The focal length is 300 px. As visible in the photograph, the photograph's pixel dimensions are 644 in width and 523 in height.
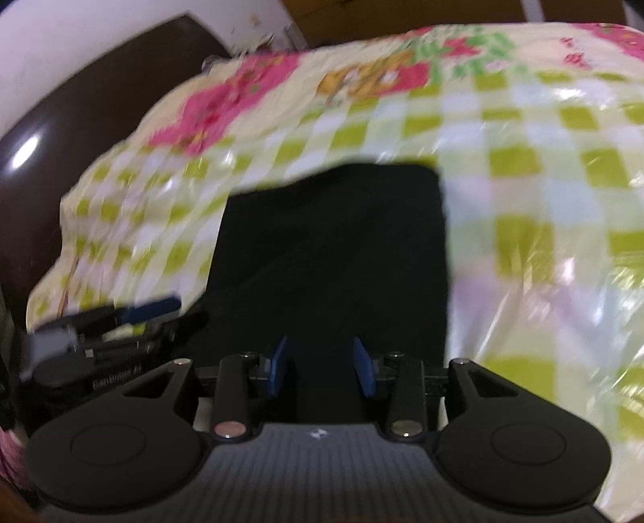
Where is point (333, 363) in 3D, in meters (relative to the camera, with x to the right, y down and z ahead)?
(0.009, 0.052, 0.165)

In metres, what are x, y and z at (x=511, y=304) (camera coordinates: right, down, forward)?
(0.131, 0.022, 0.172)

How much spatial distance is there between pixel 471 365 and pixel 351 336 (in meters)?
0.10

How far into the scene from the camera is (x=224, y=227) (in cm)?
27.9

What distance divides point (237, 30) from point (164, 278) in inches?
70.16

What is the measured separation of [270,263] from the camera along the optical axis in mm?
231

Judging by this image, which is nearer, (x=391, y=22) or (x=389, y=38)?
(x=389, y=38)

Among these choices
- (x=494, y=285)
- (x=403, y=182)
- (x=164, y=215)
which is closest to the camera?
(x=494, y=285)

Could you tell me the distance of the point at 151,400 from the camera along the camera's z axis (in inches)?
2.39

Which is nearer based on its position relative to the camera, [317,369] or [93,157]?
[317,369]

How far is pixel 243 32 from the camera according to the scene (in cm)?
138.3

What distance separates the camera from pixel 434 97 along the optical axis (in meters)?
0.38

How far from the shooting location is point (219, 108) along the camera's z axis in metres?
0.84

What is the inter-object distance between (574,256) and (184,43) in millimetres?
1575

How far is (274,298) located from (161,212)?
0.46m

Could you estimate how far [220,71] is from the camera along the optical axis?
3.346 feet

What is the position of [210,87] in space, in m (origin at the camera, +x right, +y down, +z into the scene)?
(-0.368, -0.635, 0.844)

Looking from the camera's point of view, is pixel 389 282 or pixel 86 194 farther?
pixel 86 194

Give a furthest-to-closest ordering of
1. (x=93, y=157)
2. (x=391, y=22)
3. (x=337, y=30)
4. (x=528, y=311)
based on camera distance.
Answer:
(x=337, y=30)
(x=391, y=22)
(x=93, y=157)
(x=528, y=311)

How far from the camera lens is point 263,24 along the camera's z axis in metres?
1.49

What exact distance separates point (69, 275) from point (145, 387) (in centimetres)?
84.4

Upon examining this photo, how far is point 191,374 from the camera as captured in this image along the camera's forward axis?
0.08 metres

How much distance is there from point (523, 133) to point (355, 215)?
23.7 centimetres
